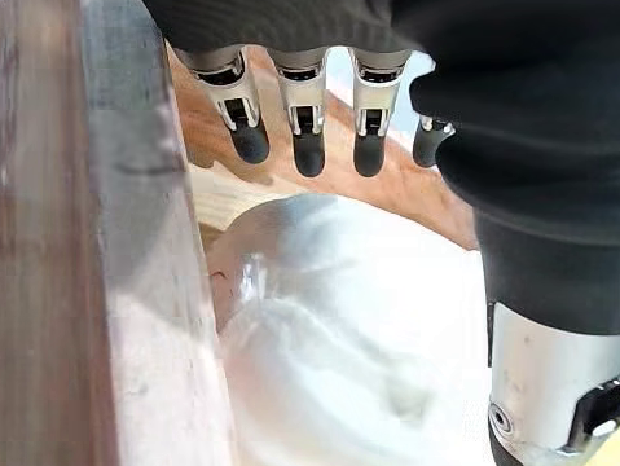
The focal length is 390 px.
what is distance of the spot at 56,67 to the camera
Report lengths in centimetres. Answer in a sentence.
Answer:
The spot at 56,67 lies at roughly 8.1 centimeters from the camera.
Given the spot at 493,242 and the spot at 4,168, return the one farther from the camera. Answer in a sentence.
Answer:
Between the spot at 4,168 and the spot at 493,242, the one that lies farther from the camera is the spot at 4,168.
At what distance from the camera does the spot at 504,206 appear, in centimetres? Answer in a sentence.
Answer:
The depth of the spot at 504,206 is 5.5 centimeters.
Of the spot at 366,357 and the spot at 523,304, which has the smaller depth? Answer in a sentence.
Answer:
The nearer to the camera, of the spot at 366,357 and the spot at 523,304, is the spot at 523,304.
